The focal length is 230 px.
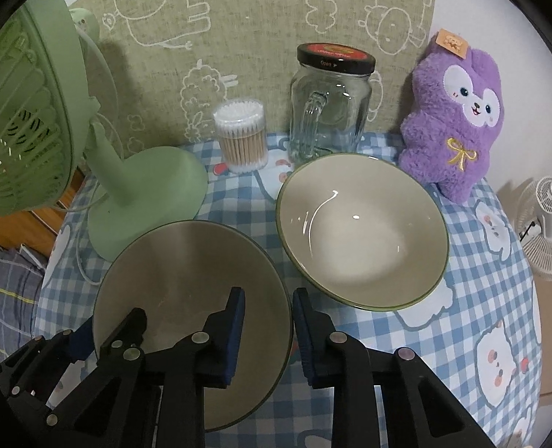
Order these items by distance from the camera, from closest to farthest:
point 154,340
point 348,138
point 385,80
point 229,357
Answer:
point 229,357 < point 154,340 < point 348,138 < point 385,80

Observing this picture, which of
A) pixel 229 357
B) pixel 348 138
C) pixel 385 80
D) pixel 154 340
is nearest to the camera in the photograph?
pixel 229 357

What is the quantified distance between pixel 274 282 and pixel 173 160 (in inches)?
8.48

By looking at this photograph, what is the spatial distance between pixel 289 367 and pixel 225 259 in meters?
0.10

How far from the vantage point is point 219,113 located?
217 millimetres

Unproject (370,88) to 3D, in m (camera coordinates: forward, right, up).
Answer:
(0.177, 0.092, 0.132)

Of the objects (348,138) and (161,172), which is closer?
(348,138)

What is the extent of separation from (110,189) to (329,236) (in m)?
0.23

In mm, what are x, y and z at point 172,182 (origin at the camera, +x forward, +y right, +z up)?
(232, -116, 48)

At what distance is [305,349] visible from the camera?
0.08 meters

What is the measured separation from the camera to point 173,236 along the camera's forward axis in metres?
0.14

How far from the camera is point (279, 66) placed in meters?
0.22

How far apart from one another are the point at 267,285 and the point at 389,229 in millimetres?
120

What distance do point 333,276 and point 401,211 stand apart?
80mm

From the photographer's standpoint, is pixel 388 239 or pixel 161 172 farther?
pixel 161 172

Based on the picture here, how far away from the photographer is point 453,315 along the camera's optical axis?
15.9cm

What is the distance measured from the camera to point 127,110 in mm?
236

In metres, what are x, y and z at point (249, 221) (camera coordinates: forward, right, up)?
(0.224, -0.026, 0.003)

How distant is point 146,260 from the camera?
140 millimetres

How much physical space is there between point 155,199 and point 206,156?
0.320 ft

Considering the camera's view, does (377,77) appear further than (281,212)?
Yes

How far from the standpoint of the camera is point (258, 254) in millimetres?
127

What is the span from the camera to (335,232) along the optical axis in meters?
0.18
